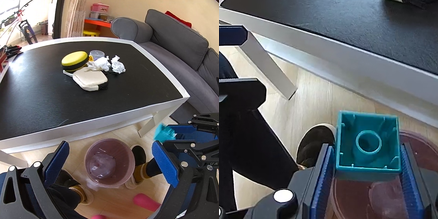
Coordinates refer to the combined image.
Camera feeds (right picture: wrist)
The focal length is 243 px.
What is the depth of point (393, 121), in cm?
12.0
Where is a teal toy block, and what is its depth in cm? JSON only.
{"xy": [367, 146], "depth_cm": 11.9}
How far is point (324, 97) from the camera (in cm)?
75.3
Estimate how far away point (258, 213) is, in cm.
6.6
